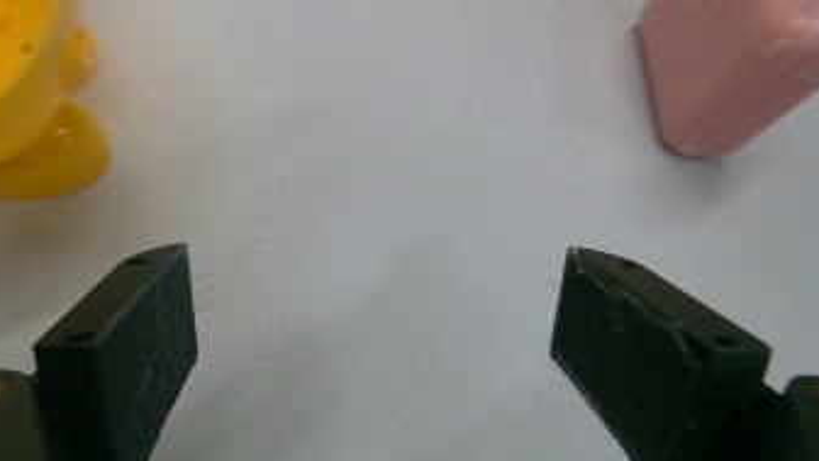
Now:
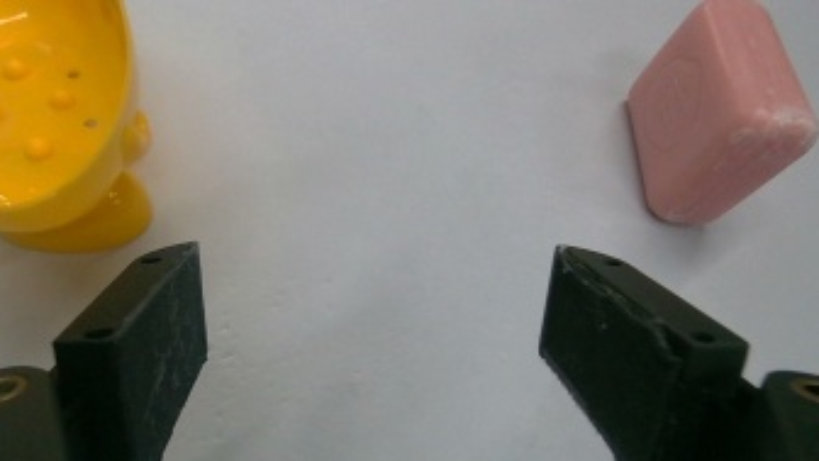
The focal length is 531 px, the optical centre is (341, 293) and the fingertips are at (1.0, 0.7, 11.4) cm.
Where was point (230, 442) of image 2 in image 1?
[204, 406]
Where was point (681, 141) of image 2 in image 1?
[702, 62]
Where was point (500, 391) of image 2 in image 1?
[505, 342]
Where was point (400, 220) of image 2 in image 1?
[391, 158]
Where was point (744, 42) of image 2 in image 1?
out of view
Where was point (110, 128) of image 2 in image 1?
[41, 40]
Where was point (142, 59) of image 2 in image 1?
out of view
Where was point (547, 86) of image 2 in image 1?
[551, 9]
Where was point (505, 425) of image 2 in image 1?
[511, 379]
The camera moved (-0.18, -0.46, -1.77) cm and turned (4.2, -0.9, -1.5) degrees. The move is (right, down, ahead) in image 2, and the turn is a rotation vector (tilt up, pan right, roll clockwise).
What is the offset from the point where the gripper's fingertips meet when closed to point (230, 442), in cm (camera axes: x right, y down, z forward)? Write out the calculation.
In image 1: (204, 406)
Lens distortion: small
With the camera's turn undone = (204, 406) rotated by (-4.2, 0.9, 1.5) degrees = (207, 443)
Disparity in x = 207 - 230 = -23 px
Pixels from centre = 207 - 341 = -134 px
Depth = (focal length × move right - pixels from centre × move ahead) / disparity = (531 × (-0.18) - (-134) × (-1.77)) / (-23) = (-95.58 - 237.18) / (-23) = -332.76 / (-23) = 14.5 cm
Right of the camera = (x - centre x) × depth / focal length = (230 - 341) × 14.5 / 531 = -3.0 cm
Down from the camera = (y - centre y) × depth / focal length = (442 - 293) × 14.5 / 531 = 4.1 cm
From the fingertips = (right, down, depth) - fingertips = (-3.0, 4.1, 14.5) - (1.0, 0.7, 11.4) = (-4.0, 3.4, 3.1) cm
Between the fingers? no
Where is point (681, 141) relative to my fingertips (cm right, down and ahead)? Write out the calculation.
In image 1: (702, 62)
Lens distortion: small
With the camera's turn undone = (702, 62) rotated by (-4.2, 0.9, 1.5) degrees = (709, 114)
Disparity in x = 709 - 681 = 28 px
Pixels from centre = 709 - 341 = 368 px
Depth = (focal length × move right - pixels from centre × move ahead) / disparity = (531 × (-0.18) - 368 × (-1.77)) / 28 = (-95.58 - (-651.36)) / 28 = 555.78 / 28 = 19.8 cm
Right of the camera = (x - centre x) × depth / focal length = (681 - 341) × 19.8 / 531 = 12.7 cm
Down from the camera = (y - centre y) × depth / focal length = (141 - 293) × 19.8 / 531 = -5.7 cm
From the fingertips = (right, down, depth) - fingertips = (12.7, -5.7, 19.8) - (1.0, 0.7, 11.4) = (11.7, -6.4, 8.4) cm
Between the fingers? no
